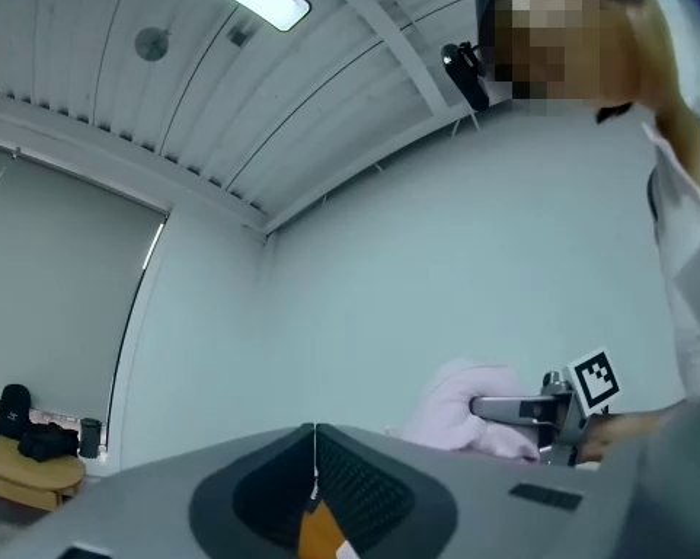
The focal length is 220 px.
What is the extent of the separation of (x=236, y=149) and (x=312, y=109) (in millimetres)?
664

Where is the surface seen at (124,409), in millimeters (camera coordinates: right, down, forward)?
(-1431, 800, 798)

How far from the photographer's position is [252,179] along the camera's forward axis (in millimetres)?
1775

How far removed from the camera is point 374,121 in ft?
4.627

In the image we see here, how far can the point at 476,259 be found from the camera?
0.946m

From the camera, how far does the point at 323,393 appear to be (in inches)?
43.60

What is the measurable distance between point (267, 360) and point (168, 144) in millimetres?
1940

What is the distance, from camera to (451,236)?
106.3 cm

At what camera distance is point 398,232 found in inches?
49.86

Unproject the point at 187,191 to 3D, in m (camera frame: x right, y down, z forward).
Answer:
(-1.330, -0.804, 1.523)

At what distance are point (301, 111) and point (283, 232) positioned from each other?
1086mm

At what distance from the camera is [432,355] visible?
88.7 cm

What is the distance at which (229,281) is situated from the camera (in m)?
1.724

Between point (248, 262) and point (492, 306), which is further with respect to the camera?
point (248, 262)

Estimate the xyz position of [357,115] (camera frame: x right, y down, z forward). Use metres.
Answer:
(0.083, -1.114, 1.371)

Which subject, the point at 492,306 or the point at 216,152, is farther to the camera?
the point at 216,152

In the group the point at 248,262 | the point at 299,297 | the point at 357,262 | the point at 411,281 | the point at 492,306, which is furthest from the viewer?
the point at 248,262

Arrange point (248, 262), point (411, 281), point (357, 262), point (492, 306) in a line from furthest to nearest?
point (248, 262) → point (357, 262) → point (411, 281) → point (492, 306)

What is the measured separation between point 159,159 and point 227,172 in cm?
60.0

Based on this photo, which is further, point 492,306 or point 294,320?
point 294,320

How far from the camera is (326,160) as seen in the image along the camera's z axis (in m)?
1.685

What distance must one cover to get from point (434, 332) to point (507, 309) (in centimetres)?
30.8

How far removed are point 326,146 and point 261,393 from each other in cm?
192.8
